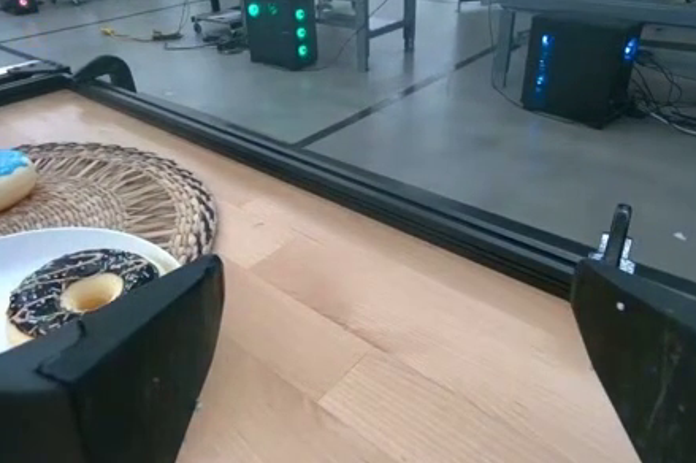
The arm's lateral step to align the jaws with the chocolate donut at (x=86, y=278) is 0.163 m to the left.
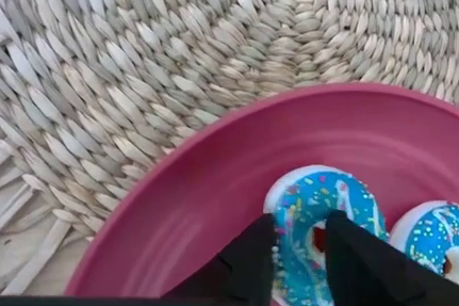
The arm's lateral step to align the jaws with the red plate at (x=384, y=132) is 0.038 m to the right.
